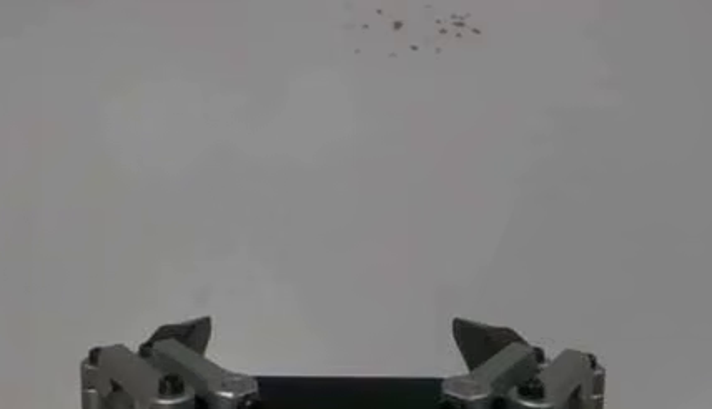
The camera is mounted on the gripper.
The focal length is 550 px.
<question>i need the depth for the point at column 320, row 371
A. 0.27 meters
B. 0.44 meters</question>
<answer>A. 0.27 meters</answer>
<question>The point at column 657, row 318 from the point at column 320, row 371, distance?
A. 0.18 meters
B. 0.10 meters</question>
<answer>A. 0.18 meters</answer>
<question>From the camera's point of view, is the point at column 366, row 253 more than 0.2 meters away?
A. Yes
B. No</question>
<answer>A. Yes</answer>
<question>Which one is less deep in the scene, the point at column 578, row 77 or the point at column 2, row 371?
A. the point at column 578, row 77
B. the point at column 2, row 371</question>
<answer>B. the point at column 2, row 371</answer>
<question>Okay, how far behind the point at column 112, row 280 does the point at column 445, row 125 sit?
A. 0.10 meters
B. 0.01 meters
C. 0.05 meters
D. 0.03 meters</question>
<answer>A. 0.10 meters</answer>
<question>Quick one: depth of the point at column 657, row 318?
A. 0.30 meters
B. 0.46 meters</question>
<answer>A. 0.30 meters</answer>
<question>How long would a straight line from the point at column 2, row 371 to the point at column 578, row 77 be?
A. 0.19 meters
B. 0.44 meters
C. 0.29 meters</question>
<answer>B. 0.44 meters</answer>
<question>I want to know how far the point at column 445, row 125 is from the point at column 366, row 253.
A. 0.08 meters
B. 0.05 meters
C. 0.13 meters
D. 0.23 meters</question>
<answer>C. 0.13 meters</answer>
